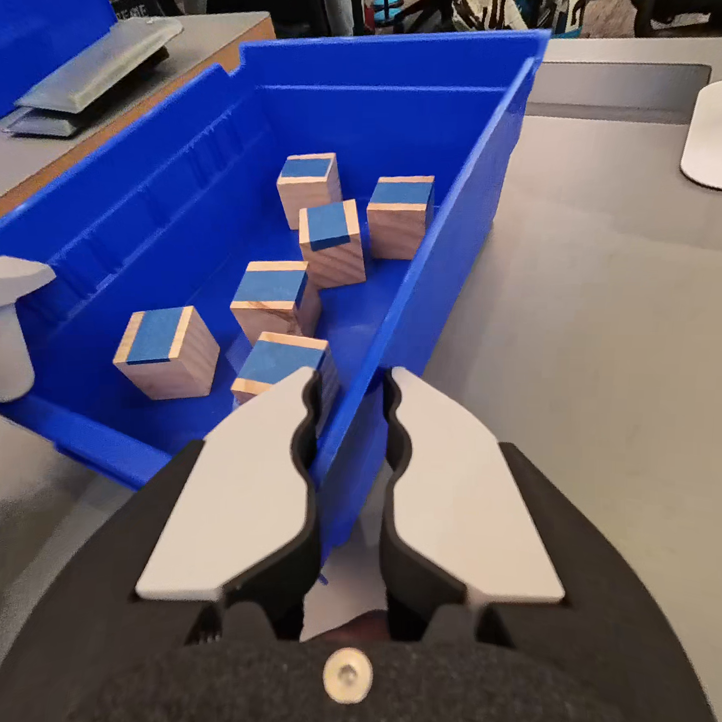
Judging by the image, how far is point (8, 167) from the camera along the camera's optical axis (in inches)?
17.17

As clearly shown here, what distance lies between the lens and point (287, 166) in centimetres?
31.7

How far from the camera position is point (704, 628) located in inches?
5.58

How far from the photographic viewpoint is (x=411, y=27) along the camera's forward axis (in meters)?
2.603

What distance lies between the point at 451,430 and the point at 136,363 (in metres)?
0.187

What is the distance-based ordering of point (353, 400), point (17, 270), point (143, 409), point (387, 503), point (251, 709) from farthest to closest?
point (143, 409)
point (17, 270)
point (353, 400)
point (387, 503)
point (251, 709)

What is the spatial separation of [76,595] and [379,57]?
32.4cm

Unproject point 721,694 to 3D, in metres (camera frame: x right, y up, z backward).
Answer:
(0.127, -0.118, -0.129)

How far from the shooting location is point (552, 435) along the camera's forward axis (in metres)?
0.199

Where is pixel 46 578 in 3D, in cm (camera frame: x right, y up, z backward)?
(-15.9, -11.1, -18.4)

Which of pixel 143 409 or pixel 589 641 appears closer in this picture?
pixel 589 641

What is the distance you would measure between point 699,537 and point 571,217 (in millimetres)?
226

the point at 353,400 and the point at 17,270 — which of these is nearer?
the point at 353,400

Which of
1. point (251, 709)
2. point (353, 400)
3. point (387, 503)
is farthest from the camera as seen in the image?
point (353, 400)

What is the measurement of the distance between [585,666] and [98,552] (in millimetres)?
78

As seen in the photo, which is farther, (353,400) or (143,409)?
(143,409)

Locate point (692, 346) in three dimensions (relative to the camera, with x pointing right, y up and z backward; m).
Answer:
(0.180, 0.006, -0.222)

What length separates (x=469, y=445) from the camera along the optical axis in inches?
3.62

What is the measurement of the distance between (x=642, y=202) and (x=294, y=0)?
4.230ft

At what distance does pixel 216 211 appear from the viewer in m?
0.306

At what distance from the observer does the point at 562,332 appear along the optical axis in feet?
0.786

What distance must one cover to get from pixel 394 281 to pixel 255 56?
192 mm

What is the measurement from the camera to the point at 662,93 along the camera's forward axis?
0.393 meters
